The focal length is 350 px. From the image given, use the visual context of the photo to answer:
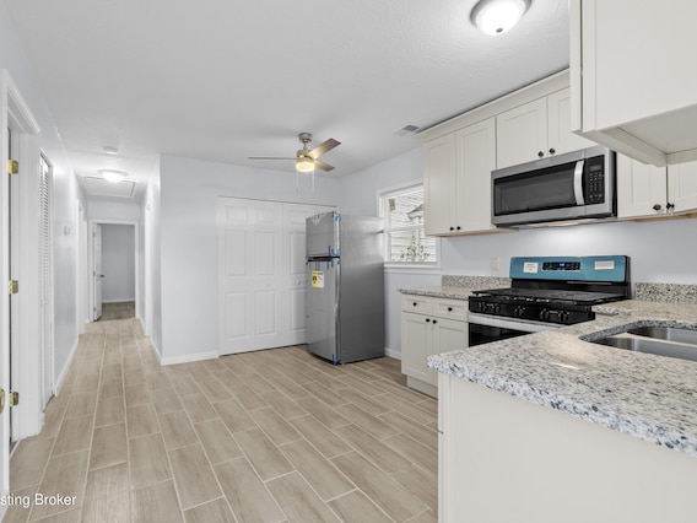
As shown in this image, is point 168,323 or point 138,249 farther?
point 138,249

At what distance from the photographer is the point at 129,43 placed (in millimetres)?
2054

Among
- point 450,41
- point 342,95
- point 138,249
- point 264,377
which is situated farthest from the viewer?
point 138,249

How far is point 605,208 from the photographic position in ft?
7.46

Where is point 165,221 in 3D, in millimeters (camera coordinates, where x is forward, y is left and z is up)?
(4102, 2216, 478)

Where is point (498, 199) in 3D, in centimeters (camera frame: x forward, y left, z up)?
(286, -120, 50)

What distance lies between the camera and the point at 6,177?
1.84 m

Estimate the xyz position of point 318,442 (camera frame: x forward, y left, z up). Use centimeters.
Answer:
(236, 21, -123)

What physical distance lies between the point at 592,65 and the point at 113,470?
2822mm

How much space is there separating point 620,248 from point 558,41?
144 cm

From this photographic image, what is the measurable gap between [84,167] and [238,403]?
13.0 feet

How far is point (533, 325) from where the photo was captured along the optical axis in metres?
2.38

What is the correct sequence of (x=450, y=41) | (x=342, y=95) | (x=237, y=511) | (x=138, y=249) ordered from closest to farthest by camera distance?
(x=237, y=511) → (x=450, y=41) → (x=342, y=95) → (x=138, y=249)

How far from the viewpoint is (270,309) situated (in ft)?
16.0

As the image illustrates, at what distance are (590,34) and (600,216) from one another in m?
1.99

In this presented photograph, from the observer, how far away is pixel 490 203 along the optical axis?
2.95 m

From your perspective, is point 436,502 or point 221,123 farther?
point 221,123

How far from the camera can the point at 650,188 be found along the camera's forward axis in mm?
2130

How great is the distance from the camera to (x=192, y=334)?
424 cm

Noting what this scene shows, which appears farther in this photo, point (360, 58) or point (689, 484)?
point (360, 58)

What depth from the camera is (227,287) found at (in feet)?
14.9

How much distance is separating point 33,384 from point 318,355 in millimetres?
2796

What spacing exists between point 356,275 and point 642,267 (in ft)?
8.63
